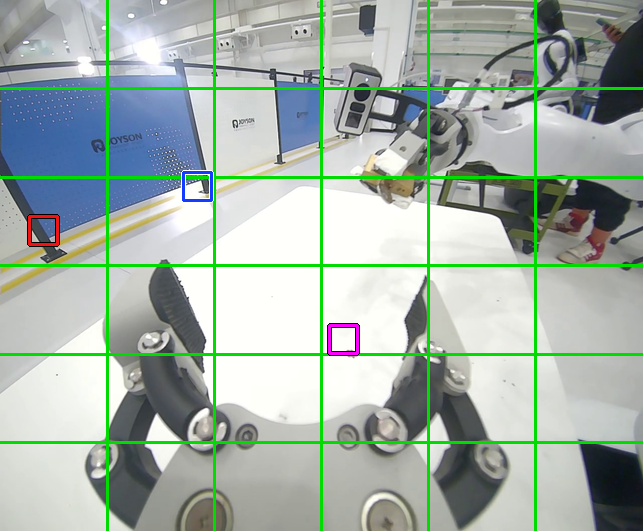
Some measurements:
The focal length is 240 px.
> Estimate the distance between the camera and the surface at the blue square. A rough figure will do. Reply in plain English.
About 2.5 metres.
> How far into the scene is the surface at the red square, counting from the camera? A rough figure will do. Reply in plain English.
Its depth is about 1.4 metres.
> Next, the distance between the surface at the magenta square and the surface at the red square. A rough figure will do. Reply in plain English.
About 2.1 metres, straight-line.
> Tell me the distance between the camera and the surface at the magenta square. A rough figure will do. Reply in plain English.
0.3 metres or so.
